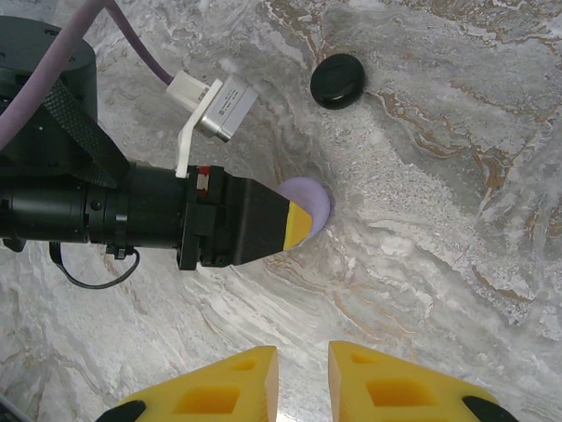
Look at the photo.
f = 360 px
[request] Does the hand have to go higher or lower in its camera image to point at the black round disc?
[reply] Shift up, then it points at the black round disc.
[request] Estimate the left/right move needed to align the gripper with the black round disc. Give it in centimeters.
[reply] Looks like 3.4 cm right.
[request] Determine the axial distance between the fingertips and the black round disc. Give it in centimeters.
[reply] About 26.0 cm along the axis.
